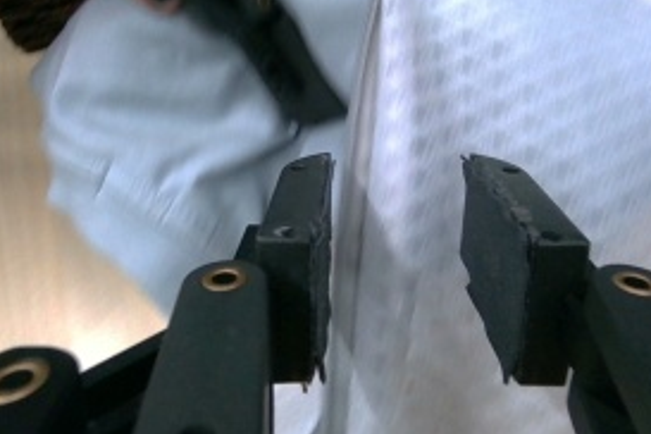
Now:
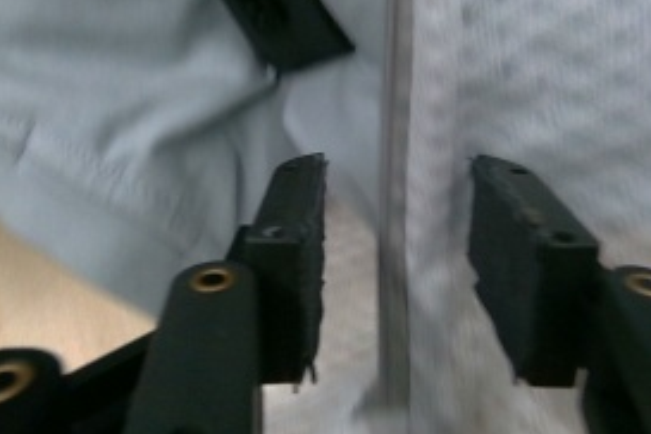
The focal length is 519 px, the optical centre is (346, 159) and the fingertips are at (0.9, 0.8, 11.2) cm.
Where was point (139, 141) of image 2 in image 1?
[186, 177]
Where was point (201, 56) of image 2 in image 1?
[238, 115]
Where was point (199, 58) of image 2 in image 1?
[236, 116]
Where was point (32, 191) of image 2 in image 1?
[106, 214]
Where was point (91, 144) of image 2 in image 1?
[151, 178]
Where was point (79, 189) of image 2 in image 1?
[140, 213]
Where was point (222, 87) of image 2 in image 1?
[253, 138]
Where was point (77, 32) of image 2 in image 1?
[146, 96]
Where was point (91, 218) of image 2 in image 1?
[147, 236]
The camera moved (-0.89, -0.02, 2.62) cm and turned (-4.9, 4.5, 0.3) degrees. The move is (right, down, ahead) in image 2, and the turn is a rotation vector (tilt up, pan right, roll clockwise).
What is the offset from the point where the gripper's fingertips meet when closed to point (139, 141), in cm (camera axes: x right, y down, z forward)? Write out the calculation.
Same point in image 1: (186, 177)
Lens distortion: small
Without the rotation = (186, 177) rotated by (4.9, -4.5, -0.3) degrees = (140, 133)
Parallax in y = 133 - 141 = -8 px, too small to triangulate
Estimated depth ≈ 12.6 cm
Right of the camera = (x - centre x) · depth / focal length = (139 - 346) · 12.6 / 519 = -5.0 cm
Down from the camera = (y - centre y) · depth / focal length = (141 - 159) · 12.6 / 519 = -0.4 cm
Offset = (right, down, depth) - fingertips = (-5.0, -0.4, 12.6) - (0.9, 0.8, 11.2) = (-5.9, -1.2, 1.4) cm
Between the fingers? no
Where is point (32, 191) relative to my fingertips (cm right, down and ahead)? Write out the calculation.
Same point in image 1: (106, 214)
Lens distortion: small
Without the rotation = (106, 214) rotated by (4.9, -4.5, -0.3) degrees = (56, 172)
Parallax in x = 56 - 32 = 24 px
Pixels from centre = 56 - 346 = -290 px
Depth = (focal length · move right - pixels from centre · move ahead) / parallax = (519 · (-0.89) - (-290) · 2.62) / 24 = (-461.91 - (-759.8)) / 24 = 297.89 / 24 = 12.4 cm
Right of the camera = (x - centre x) · depth / focal length = (32 - 346) · 12.4 / 519 = -7.5 cm
Down from the camera = (y - centre y) · depth / focal length = (191 - 159) · 12.4 / 519 = 0.8 cm
Offset = (right, down, depth) - fingertips = (-7.5, 0.8, 12.4) - (0.9, 0.8, 11.2) = (-8.4, 0.0, 1.2) cm
Between the fingers? no
